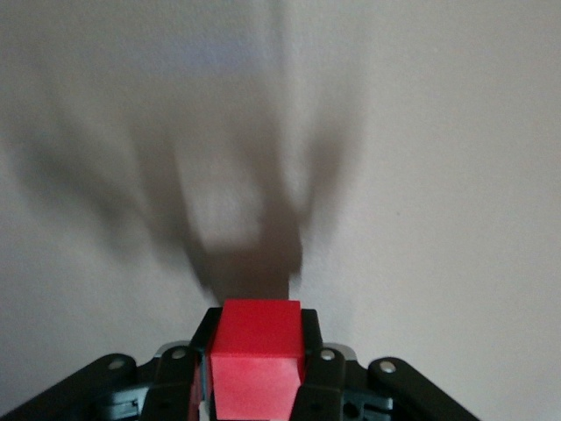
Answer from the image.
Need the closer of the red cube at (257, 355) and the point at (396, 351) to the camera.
the red cube at (257, 355)
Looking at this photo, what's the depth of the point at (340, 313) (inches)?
7.4 in
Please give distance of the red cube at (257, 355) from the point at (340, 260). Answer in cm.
6.7 cm
